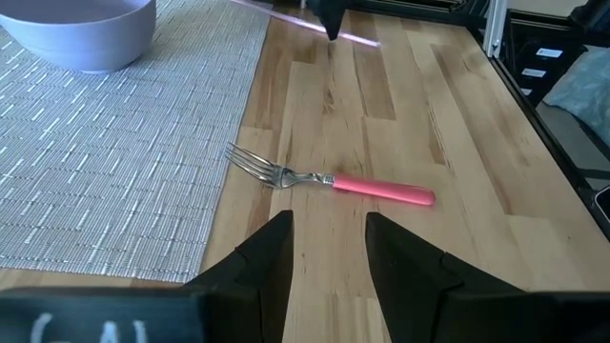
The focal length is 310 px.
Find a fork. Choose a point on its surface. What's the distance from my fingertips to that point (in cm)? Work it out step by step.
Where the fingertips would meet: pixel (336, 229), depth ≈ 11.0 cm
Fork: pixel (328, 181), depth ≈ 28.5 cm
Ahead = object depth - fingertip depth = 28.5 - 11.0 = 17.5 cm
Right of the fingertips ≈ 0.9 cm
Down from the fingertips ≈ -1.4 cm
Distance = √(ahead² + right² + down²) = √(17.5² + 0.9² + (-1.4)²) = 17.6 cm
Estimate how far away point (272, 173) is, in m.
0.289
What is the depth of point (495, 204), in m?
0.298
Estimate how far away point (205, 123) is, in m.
0.324
